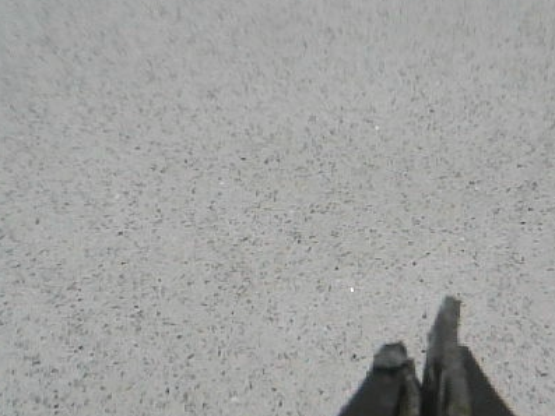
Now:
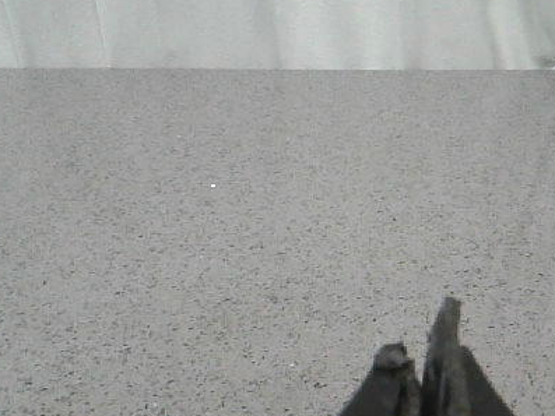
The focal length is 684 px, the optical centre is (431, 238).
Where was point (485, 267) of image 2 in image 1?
[543, 180]
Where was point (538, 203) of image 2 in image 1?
out of view
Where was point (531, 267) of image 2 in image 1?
out of view
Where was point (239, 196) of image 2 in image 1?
[247, 83]
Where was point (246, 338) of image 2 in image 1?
[270, 293]
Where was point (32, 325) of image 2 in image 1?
[32, 282]
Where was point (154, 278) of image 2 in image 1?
[160, 210]
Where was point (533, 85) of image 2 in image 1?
out of view
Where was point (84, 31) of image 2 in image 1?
out of view
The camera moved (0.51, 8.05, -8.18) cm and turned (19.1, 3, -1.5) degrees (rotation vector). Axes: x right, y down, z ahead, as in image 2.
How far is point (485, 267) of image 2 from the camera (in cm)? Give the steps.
In image 1: (543, 180)
Lens distortion: small
With the camera's turn undone = (543, 180) rotated by (-19.1, -3, 1.5) degrees = (507, 414)
Disparity in y = 414 - 267 = 147 px
Pixels from centre = 414 - 238 = 176 px
Depth = (focal length * move down - pixels from centre * move ahead) / disparity = (684 * 8.05 - 176 * (-8.18)) / 147 = (5506.2 - (-1439.68)) / 147 = 6945.88 / 147 = 47.3 cm
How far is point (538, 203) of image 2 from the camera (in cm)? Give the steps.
In image 1: out of view, so can't triangulate
Estimated depth ~ 55.5 cm
